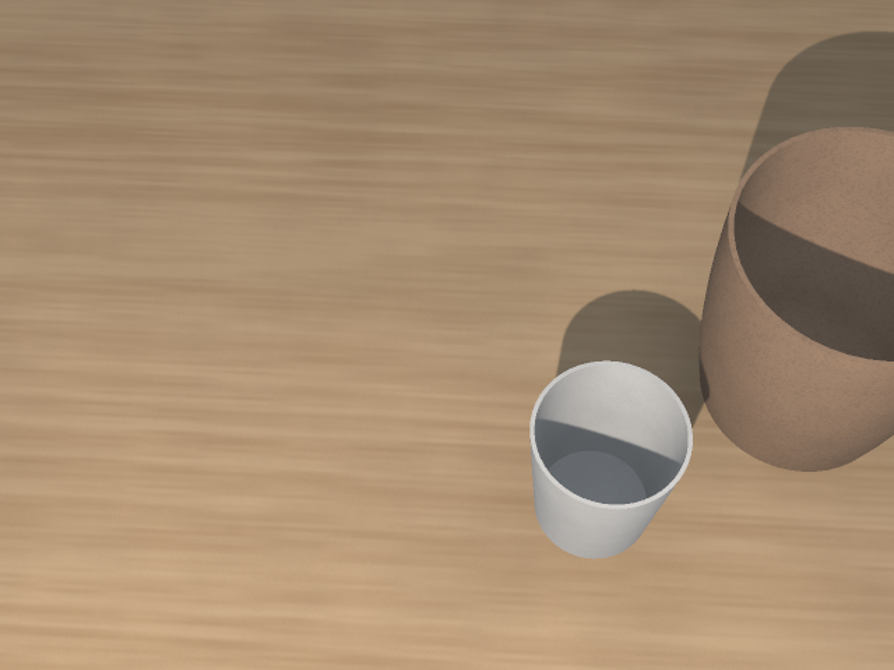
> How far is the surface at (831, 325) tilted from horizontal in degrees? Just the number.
0
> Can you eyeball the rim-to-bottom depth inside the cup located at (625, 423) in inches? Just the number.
2.4
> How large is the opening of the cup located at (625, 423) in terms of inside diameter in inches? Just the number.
2.1
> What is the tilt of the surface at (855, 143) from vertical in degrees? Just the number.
0
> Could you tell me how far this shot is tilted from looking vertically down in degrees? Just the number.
29
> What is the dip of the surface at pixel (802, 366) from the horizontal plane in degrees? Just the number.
89
